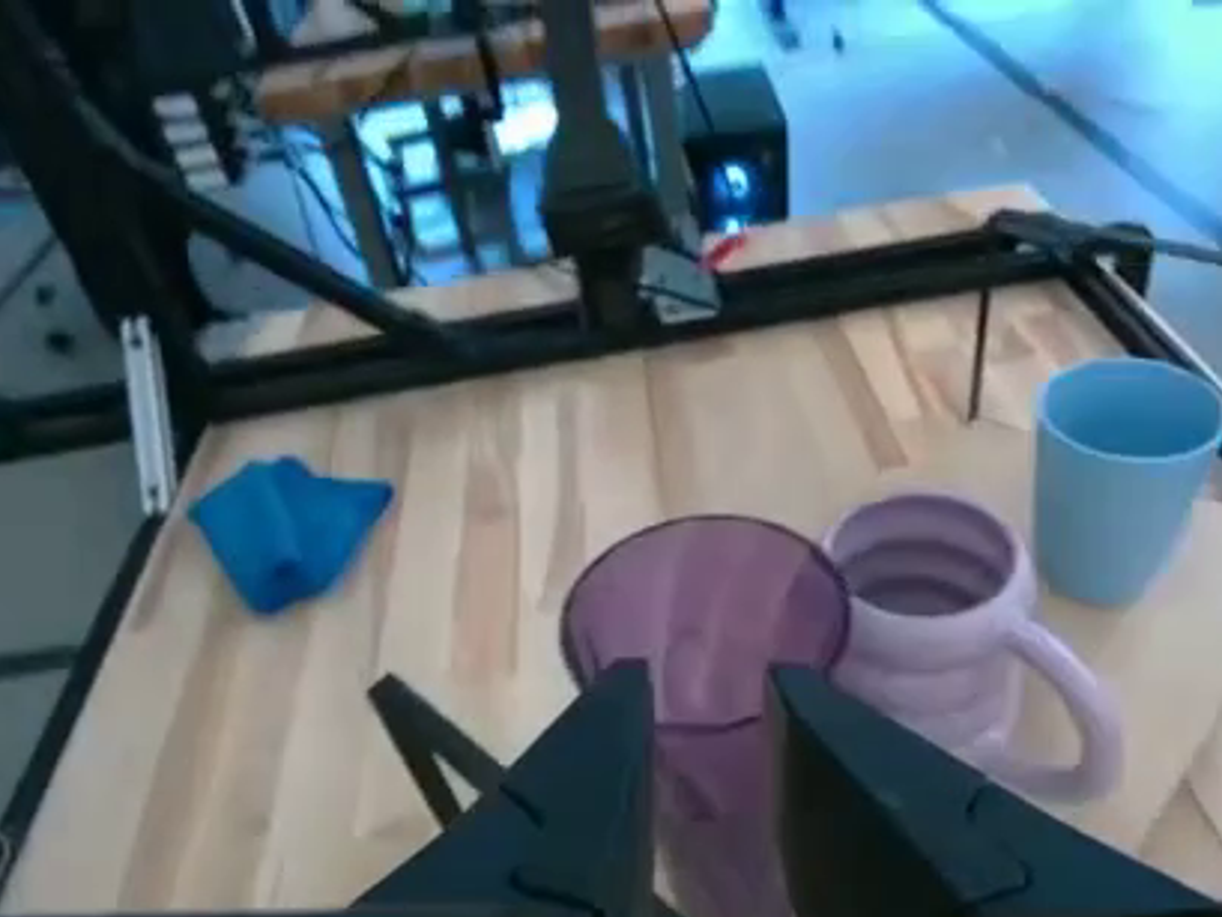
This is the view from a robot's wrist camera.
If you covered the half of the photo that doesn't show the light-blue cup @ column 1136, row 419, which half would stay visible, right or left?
Right

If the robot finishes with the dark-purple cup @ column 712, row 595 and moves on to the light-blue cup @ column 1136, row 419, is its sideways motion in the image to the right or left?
Right

